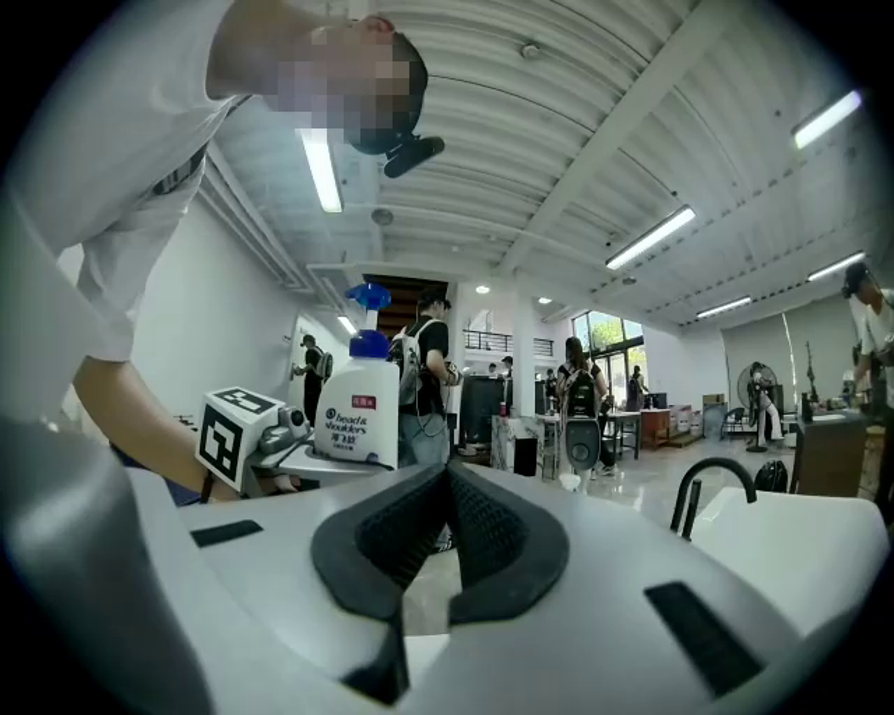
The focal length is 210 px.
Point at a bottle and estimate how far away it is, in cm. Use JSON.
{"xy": [358, 401], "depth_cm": 16.4}
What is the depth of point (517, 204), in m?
1.829
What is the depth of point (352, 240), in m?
2.425
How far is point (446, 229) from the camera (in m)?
2.278
